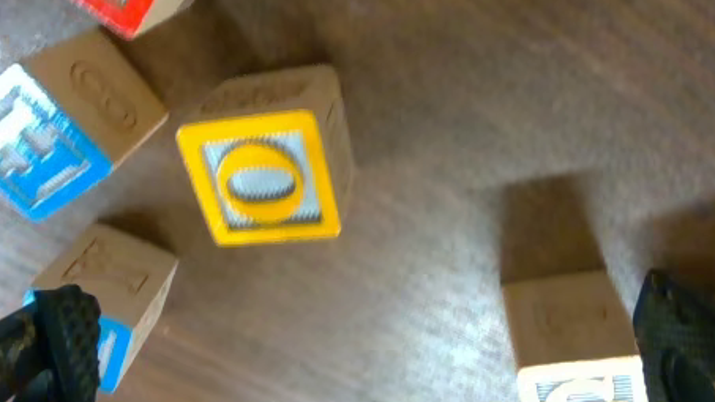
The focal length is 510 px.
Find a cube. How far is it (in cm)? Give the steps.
Location: (60, 119)
Edges: (8, 67), (104, 176)
Size in pixels = sqrt((104 - 8)^2 + (176 - 67)^2) = 145 px
Physical size: about 2.9 cm
Distance from the camera = focal length * physical size / size in pixels = 510 * 2.9 / 145 = 10.2 cm
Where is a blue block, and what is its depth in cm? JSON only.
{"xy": [11, 131], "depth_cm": 11.1}
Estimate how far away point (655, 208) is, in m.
0.13
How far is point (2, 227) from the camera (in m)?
0.17
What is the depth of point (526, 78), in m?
0.12
